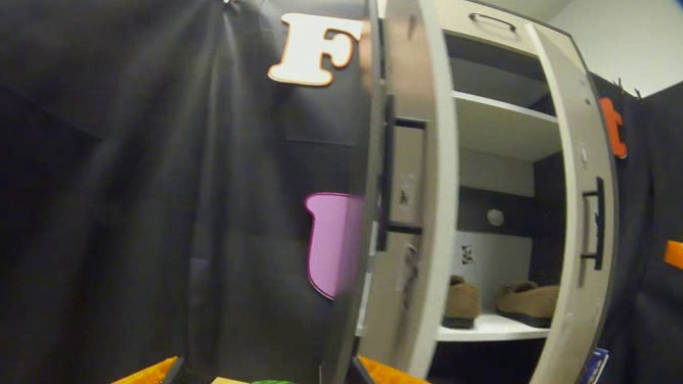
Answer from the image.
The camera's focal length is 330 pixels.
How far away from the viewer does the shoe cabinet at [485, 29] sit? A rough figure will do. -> About 59cm
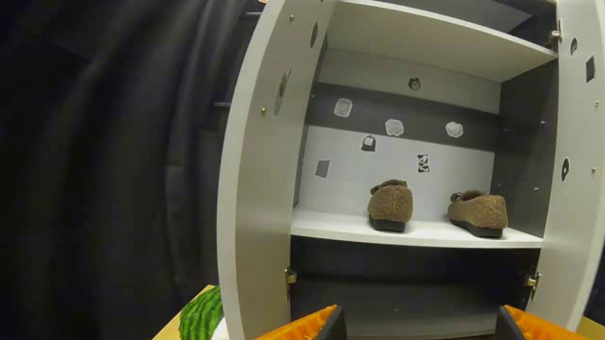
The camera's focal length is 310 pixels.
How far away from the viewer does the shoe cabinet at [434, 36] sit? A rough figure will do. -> About 52cm
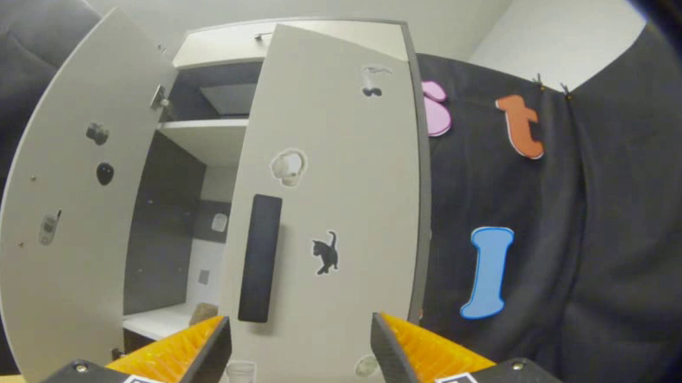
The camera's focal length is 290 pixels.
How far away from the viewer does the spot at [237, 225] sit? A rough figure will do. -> About 28cm
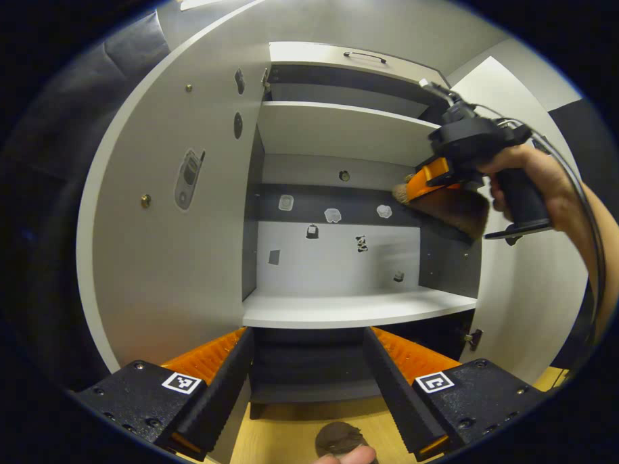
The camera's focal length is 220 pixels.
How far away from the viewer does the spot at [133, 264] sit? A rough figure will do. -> About 8cm
